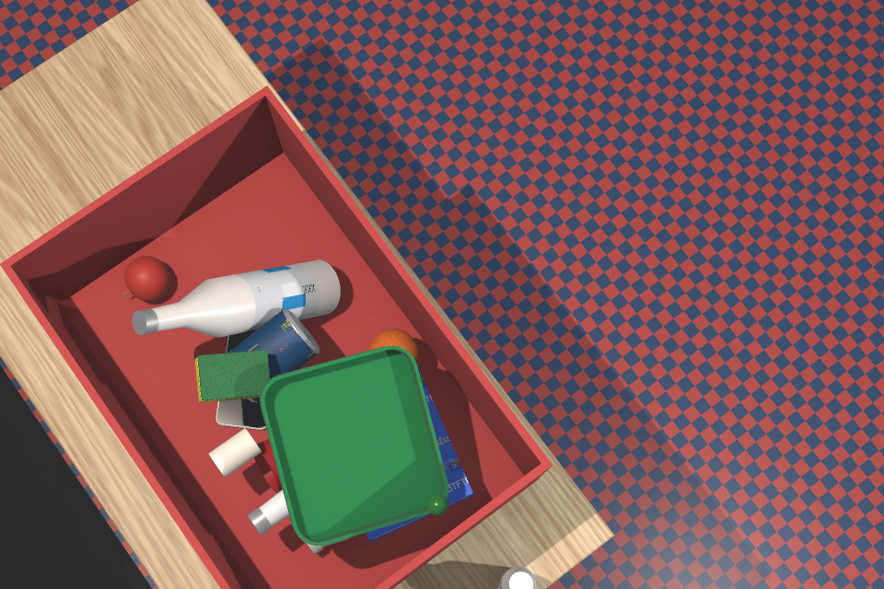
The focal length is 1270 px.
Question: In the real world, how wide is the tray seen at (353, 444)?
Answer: 0.7 ft.

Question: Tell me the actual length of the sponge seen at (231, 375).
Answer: 0.3 ft.

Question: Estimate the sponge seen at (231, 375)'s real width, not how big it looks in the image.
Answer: 0.2 ft.

